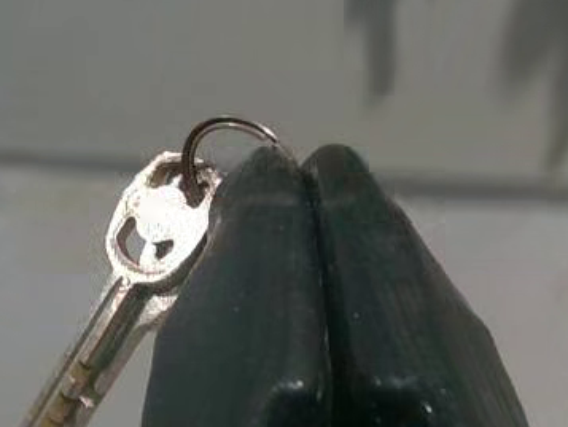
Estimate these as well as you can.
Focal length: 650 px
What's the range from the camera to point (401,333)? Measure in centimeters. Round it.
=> 6 centimetres
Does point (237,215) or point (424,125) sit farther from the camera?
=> Point (424,125)
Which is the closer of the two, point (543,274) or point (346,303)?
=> Point (346,303)
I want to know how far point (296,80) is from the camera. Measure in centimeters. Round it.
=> 18 centimetres
